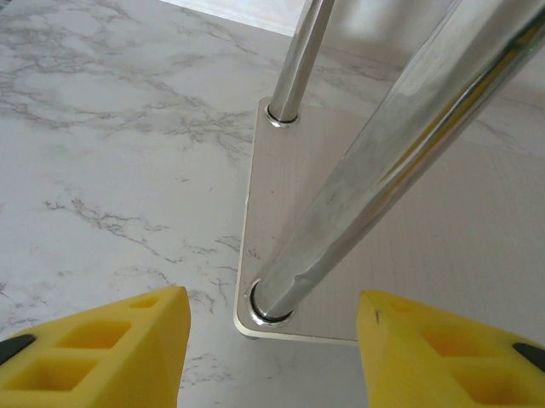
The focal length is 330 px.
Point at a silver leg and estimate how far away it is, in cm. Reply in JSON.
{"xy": [483, 40], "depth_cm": 5.0}
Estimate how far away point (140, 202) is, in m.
0.285
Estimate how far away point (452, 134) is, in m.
0.065
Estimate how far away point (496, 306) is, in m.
0.236
